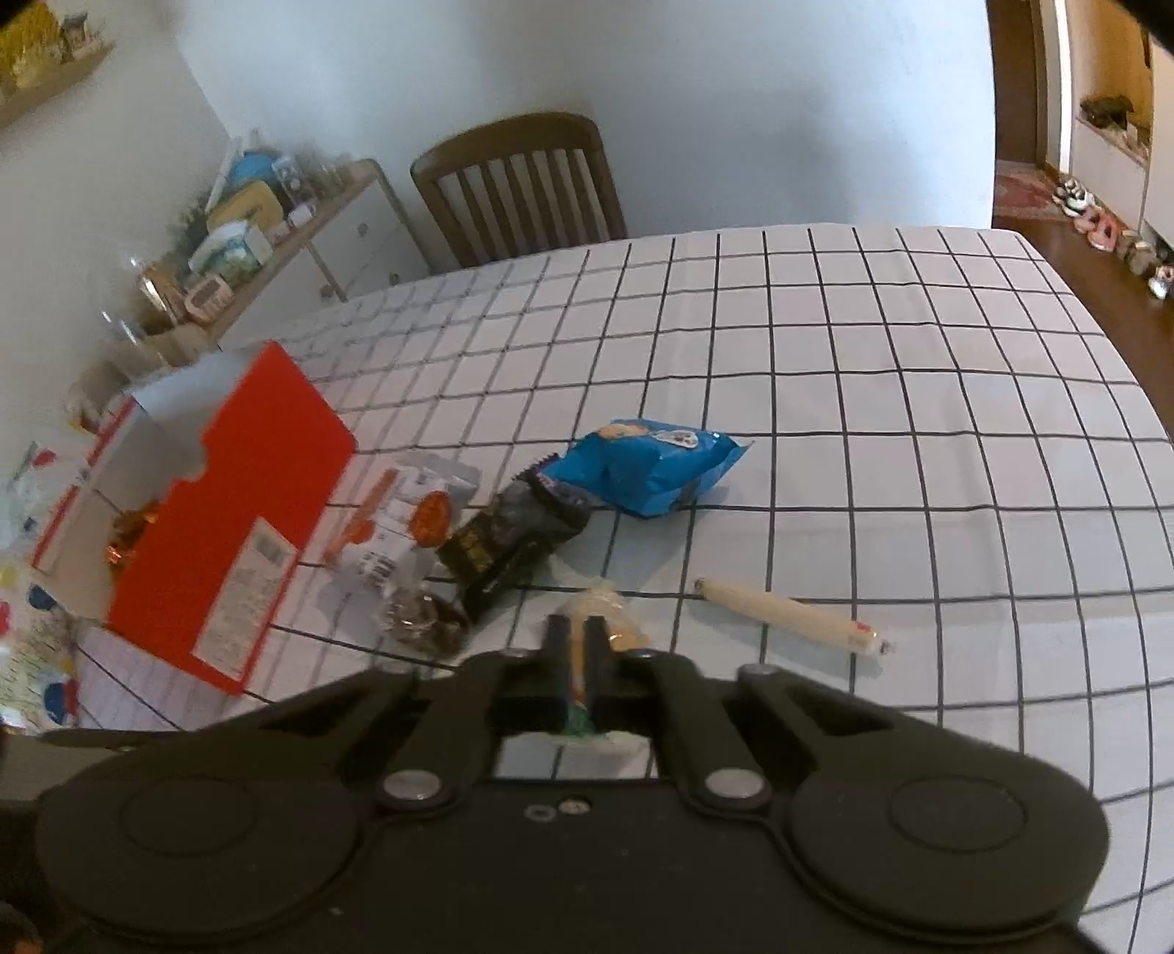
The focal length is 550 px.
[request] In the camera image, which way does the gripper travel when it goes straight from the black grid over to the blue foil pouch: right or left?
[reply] left
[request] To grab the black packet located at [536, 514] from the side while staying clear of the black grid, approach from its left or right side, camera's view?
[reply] left
